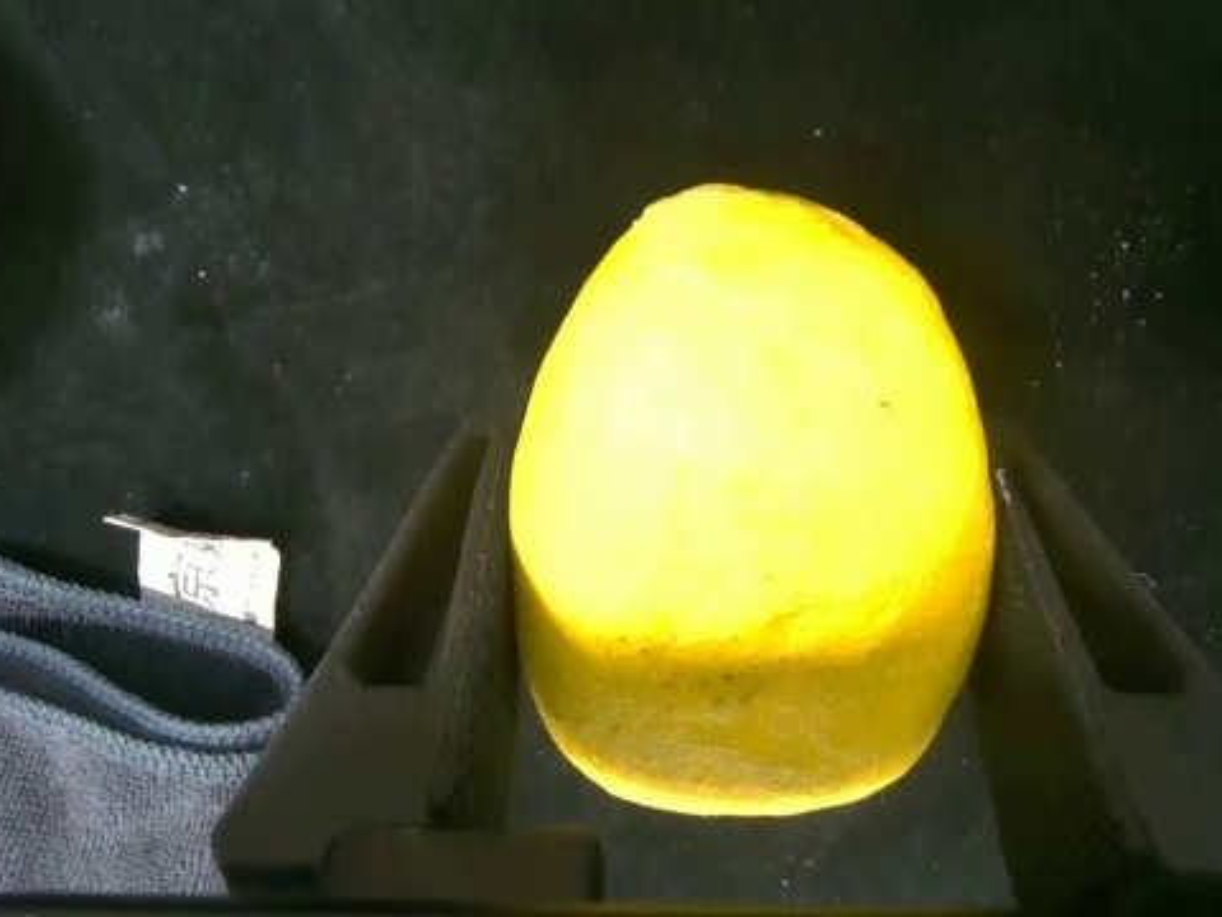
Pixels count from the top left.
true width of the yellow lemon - 5.9 cm
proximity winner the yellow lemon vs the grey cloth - the yellow lemon
